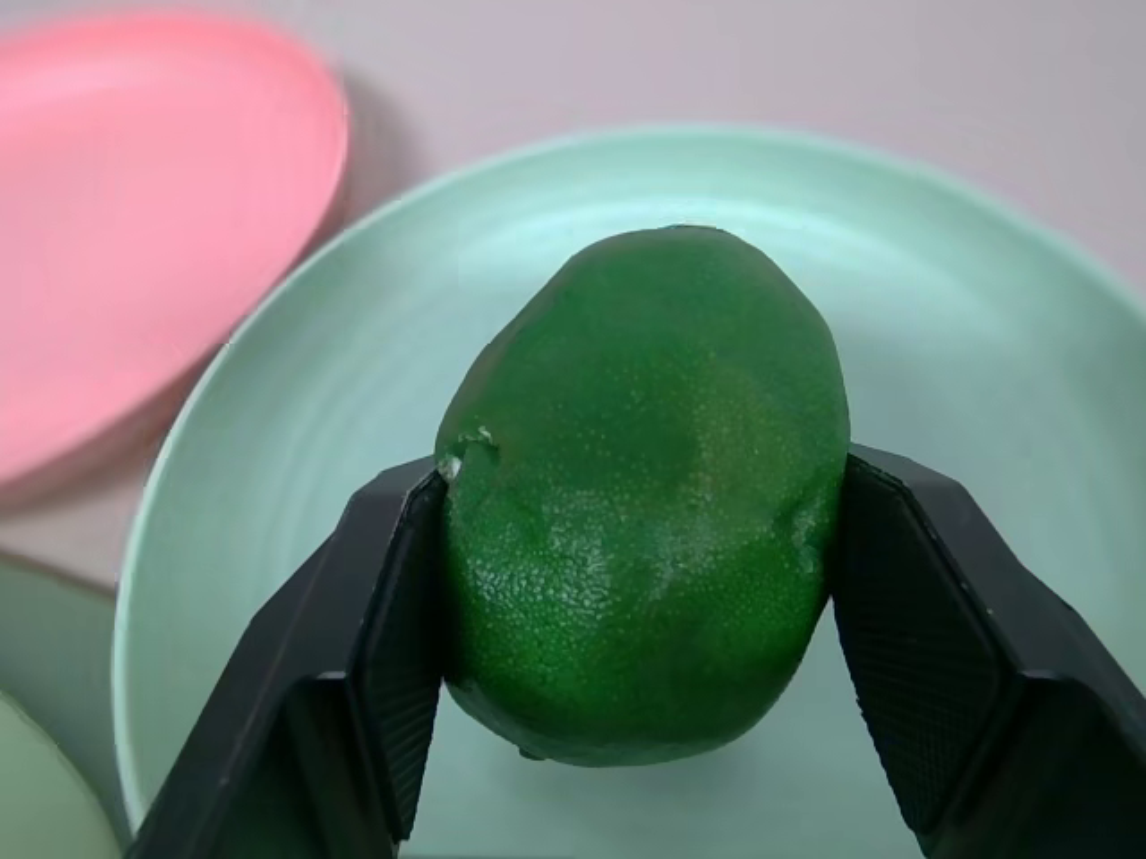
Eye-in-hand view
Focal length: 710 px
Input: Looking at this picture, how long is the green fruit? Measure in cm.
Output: 6.9
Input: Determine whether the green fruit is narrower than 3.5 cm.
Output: no
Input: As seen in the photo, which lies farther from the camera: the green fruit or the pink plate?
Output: pink plate
